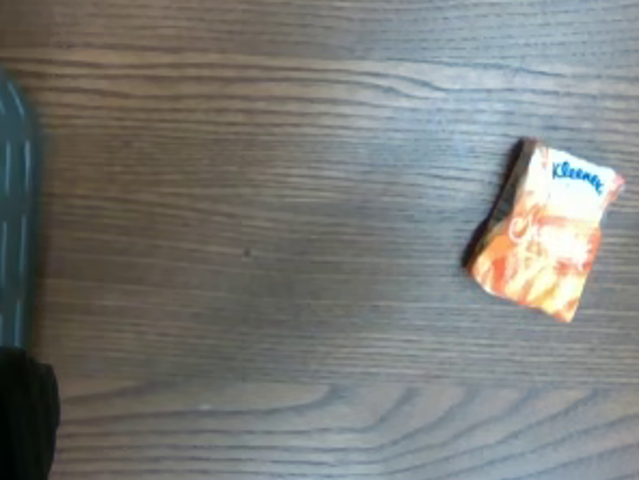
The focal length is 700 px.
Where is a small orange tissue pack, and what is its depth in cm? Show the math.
Position in the image: (540, 241)
Edges: (517, 301), (572, 155)
Apparent size = sqrt((572 - 517)**2 + (301 - 155)**2) = 156 px
Actual size ~ 7.3 cm
Depth = focal length * actual size / apparent size = 700 * 7.3 / 156 = 32.8 cm
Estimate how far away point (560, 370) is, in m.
0.356
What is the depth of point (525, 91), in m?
0.354
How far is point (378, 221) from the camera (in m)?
0.352
